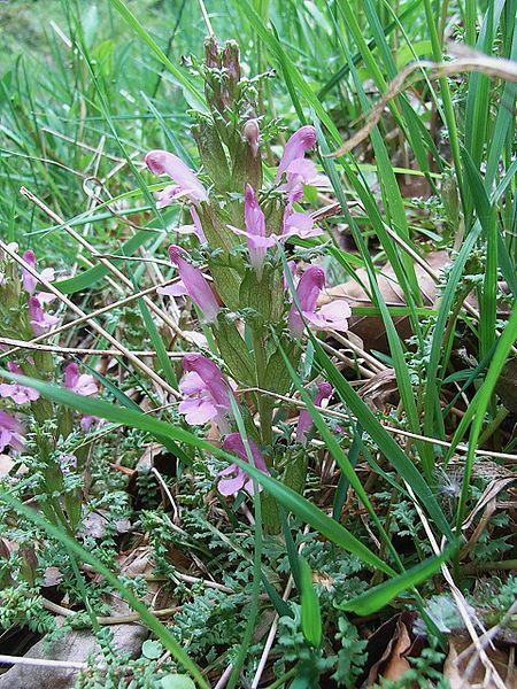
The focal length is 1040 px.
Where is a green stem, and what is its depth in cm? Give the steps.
Location: (260, 381)
Edge pixels: (257, 326), (268, 443)
Size in the image = √((268 - 257)² + (443 - 326)²) = 118 px
Real size ≈ 3.4 cm
Depth = focal length × real size / size in the image = 1040 × 3.4 / 118 = 30.0 cm
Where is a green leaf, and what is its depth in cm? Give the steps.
Location: (394, 586)
Edge pixels: (346, 611), (454, 548)
Size in the image = √((454 - 346)² + (611 - 548)²) = 125 px
Real size ≈ 2.8 cm
Depth = focal length × real size / size in the image = 1040 × 2.8 / 125 = 23.3 cm
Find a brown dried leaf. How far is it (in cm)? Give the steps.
Location: (391, 299)
Edge pixels: (350, 320), (449, 261)
Size in the image = √((449 - 350)² + (320 - 261)²) = 115 px
Real size ≈ 4.2 cm
Depth = focal length × real size / size in the image = 1040 × 4.2 / 115 = 38.0 cm
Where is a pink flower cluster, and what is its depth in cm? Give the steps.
Location: (203, 295)
Edge pixels: (234, 492), (255, 120)
Size in the image = √((255 - 234)² + (492 - 120)²) = 373 px
Real size ≈ 10.4 cm
Depth = focal length × real size / size in the image = 1040 × 10.4 / 373 = 29.0 cm
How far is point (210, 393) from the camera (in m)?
0.293
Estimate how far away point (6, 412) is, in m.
0.344
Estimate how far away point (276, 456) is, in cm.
29.9
